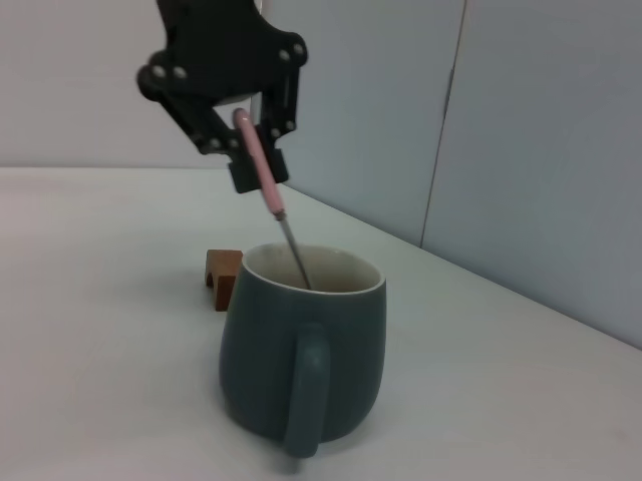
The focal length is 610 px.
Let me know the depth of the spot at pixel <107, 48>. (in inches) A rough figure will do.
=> Maybe 33 in.
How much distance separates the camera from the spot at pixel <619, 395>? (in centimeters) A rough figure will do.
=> The depth is 44 cm.
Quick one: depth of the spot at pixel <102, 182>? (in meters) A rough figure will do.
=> Roughly 0.80 m.
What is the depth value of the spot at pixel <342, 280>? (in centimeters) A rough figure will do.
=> 37 cm.
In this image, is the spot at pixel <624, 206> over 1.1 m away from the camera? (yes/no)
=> no
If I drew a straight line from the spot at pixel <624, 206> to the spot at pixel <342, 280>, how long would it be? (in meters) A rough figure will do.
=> About 0.30 m.
